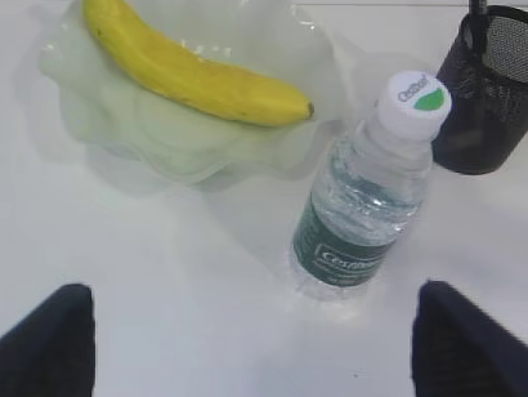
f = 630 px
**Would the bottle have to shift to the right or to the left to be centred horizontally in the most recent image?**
Left

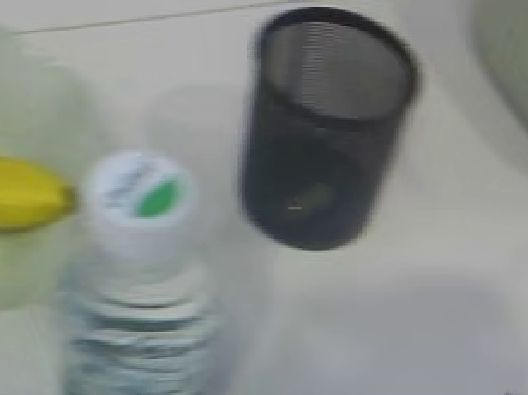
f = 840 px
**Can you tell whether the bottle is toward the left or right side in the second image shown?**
Left

